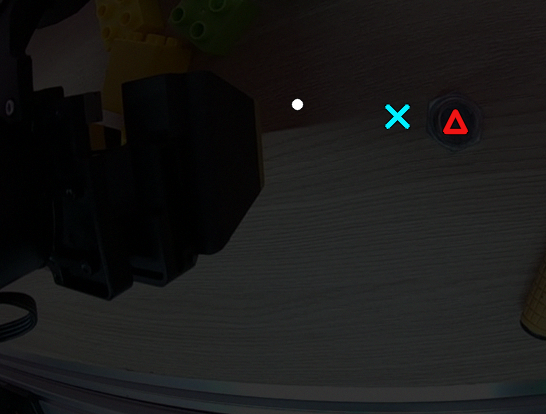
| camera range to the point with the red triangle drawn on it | 15.3 cm |
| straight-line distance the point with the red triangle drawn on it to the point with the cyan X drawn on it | 2.8 cm |
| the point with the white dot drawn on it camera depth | 19.1 cm |
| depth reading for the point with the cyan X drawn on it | 17.4 cm |
